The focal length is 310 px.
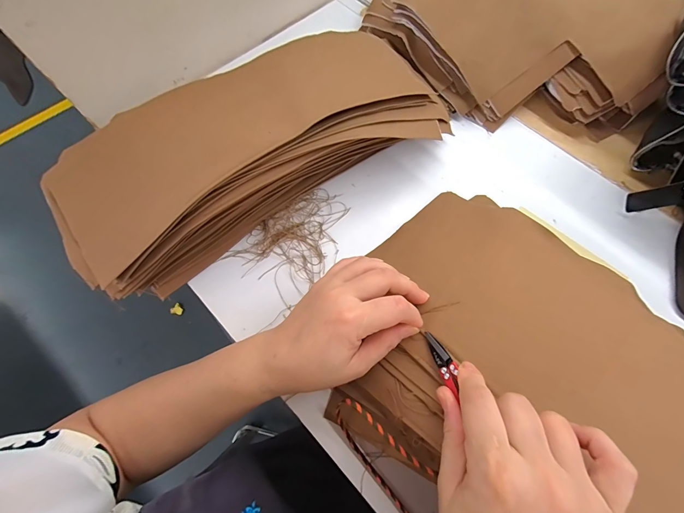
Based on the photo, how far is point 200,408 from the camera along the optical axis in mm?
263

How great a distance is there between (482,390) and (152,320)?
2.04 metres

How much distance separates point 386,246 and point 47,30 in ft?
1.36

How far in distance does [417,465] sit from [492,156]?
36.8cm

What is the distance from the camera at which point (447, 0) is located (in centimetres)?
40.7

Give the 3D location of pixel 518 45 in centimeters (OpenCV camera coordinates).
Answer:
(22.6, -27.0, 40.0)

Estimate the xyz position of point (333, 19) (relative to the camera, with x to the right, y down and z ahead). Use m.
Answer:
(-0.014, -0.386, 0.510)

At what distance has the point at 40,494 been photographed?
0.20 metres

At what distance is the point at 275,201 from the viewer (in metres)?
0.36

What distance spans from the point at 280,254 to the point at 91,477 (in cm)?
23.4

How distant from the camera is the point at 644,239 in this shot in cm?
37.0

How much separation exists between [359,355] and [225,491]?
15.3 centimetres

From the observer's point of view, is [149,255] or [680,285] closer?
[149,255]

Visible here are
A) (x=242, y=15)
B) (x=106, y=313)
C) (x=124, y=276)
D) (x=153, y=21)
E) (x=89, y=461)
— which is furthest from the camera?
(x=106, y=313)

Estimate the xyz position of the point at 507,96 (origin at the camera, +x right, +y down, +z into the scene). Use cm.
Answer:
(21.9, -21.2, 41.5)

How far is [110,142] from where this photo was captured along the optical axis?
0.37 m

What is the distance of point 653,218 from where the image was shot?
0.38 meters

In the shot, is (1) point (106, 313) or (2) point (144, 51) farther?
(1) point (106, 313)

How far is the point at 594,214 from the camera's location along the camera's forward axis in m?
0.39

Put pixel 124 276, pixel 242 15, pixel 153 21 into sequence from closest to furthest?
pixel 124 276 → pixel 153 21 → pixel 242 15

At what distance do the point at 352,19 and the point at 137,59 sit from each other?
33.2 cm

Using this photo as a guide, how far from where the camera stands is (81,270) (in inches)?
12.29

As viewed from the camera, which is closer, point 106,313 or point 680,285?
point 680,285
